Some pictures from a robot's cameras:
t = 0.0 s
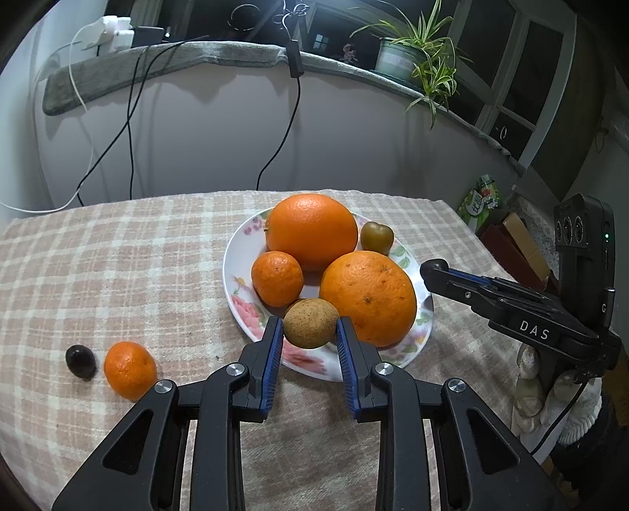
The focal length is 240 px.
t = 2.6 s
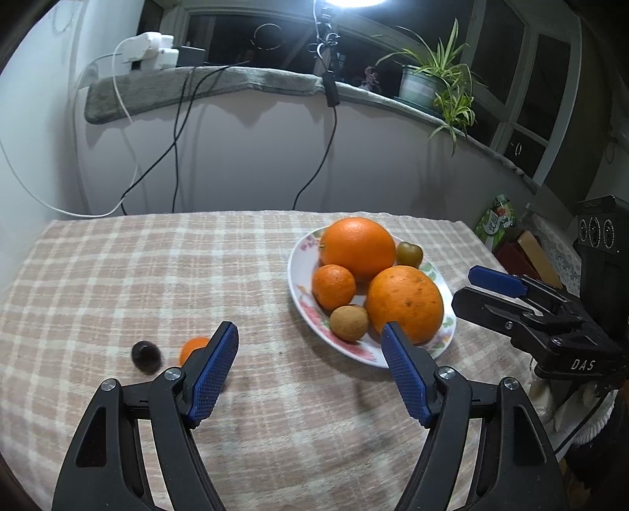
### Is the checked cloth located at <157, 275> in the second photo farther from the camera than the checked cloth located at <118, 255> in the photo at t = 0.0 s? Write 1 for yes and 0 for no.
1

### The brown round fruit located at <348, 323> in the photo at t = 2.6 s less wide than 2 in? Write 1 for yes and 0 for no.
1

